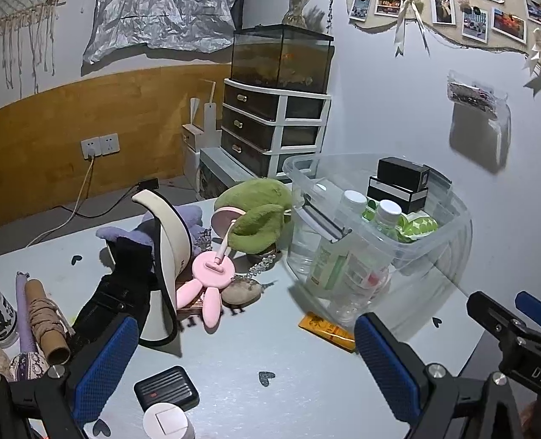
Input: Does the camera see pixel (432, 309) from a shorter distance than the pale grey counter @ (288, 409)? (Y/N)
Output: N
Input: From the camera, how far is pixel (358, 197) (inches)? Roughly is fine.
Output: 15
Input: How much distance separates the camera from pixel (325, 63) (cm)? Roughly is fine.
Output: 69
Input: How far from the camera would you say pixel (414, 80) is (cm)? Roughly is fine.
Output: 50
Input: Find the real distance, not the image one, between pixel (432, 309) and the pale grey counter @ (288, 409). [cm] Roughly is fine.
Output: 37
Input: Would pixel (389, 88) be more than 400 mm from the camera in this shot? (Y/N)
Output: Y
